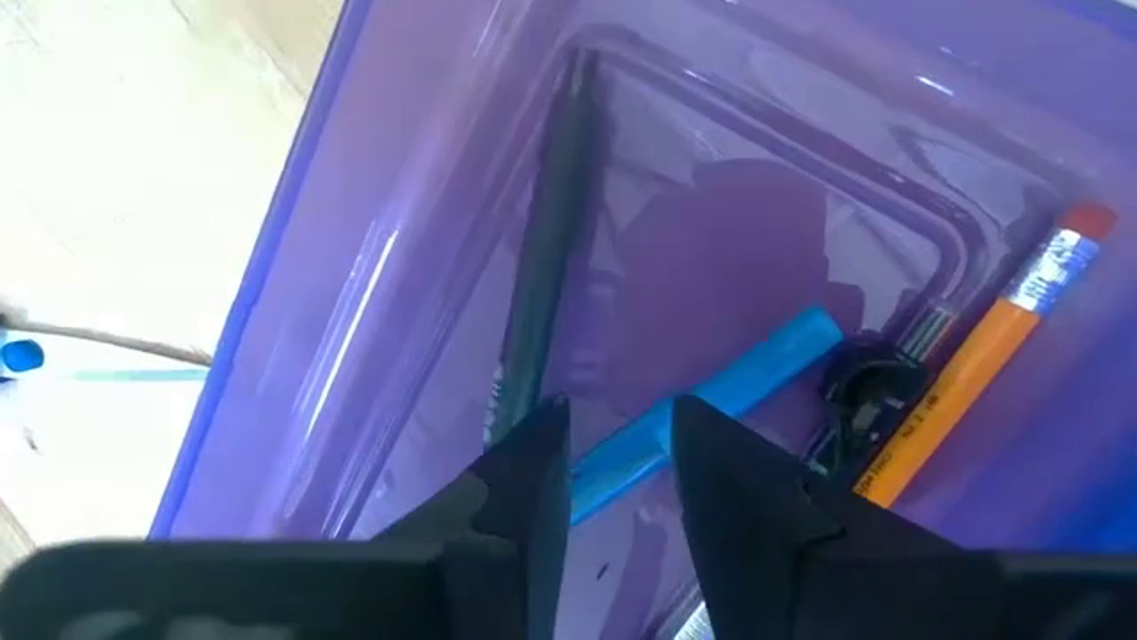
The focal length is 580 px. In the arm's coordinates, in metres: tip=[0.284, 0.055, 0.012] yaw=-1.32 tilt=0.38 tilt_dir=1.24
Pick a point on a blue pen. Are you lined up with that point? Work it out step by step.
Blue pen: pixel (629, 456)
Spot straight below the gripper: (651, 386)
Error right in the image: about 0.000 m
Error up in the image: about -0.009 m
Image right, in the arm's axes = (cos(yaw), sin(yaw)) = (cos(-1.32), sin(-1.32)) = (0.248, -0.969)
Image up, in the arm's axes = (-sin(yaw), cos(yaw)) = (0.969, 0.248)
Move = error right * image right + error up * image up = 0.000 * (0.248, -0.969) + (-0.009) * (0.969, 0.248) = (-0.009, -0.002) m
Goal = tip + move = (0.284, 0.055) + (-0.009, -0.002) = (0.275, 0.053) m
Distance to move = sqrt((-0.009)^2 + (-0.002)^2) = 0.009 m
Lined up (within 0.02 m)? 0.009 < 0.02, so yes
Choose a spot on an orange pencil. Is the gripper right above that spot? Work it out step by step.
Orange pencil: pixel (1068, 249)
Spot straight below the gripper: (651, 386)
Error right in the image: about 0.076 m
Error up in the image: about 0.032 m
Image right, in the arm's axes = (cos(yaw), sin(yaw)) = (cos(-1.32), sin(-1.32)) = (0.248, -0.969)
Image up, in the arm's axes = (-sin(yaw), cos(yaw)) = (0.969, 0.248)
Move = error right * image right + error up * image up = 0.076 * (0.248, -0.969) + 0.032 * (0.969, 0.248) = (0.050, -0.066) m
Goal = tip + move = (0.284, 0.055) + (0.050, -0.066) = (0.334, -0.011) m
Distance to move = sqrt(0.050^2 + (-0.066)^2) = 0.083 m
Lined up (within 0.02 m)? 0.083 >= 0.02, so no
